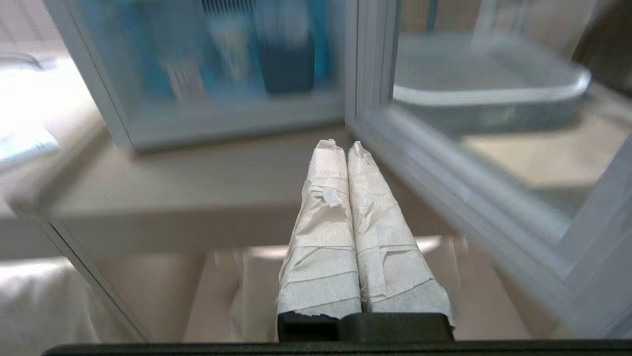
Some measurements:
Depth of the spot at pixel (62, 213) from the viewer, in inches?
16.2 inches
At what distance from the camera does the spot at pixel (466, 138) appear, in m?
0.498 meters
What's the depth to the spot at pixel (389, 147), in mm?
410 millimeters
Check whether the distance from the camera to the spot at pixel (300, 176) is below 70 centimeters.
yes
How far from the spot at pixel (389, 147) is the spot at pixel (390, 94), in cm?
7.8 centimeters
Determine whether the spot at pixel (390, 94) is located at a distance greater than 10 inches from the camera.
yes
